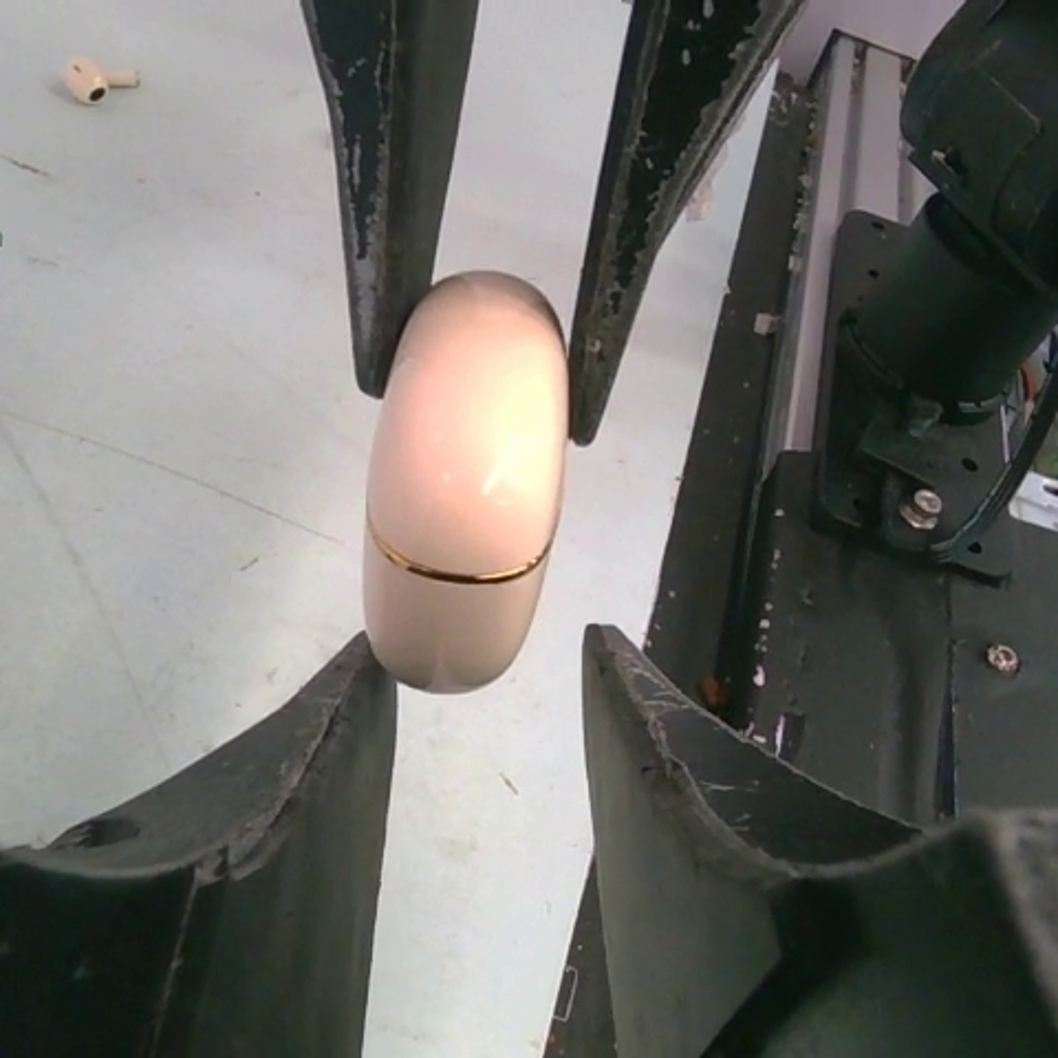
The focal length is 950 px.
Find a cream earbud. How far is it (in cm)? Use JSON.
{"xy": [89, 82], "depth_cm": 38.3}
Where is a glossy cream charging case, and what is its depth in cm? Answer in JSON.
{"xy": [466, 472], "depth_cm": 10.1}
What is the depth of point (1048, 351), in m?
0.385
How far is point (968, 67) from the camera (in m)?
0.278
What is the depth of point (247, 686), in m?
0.246
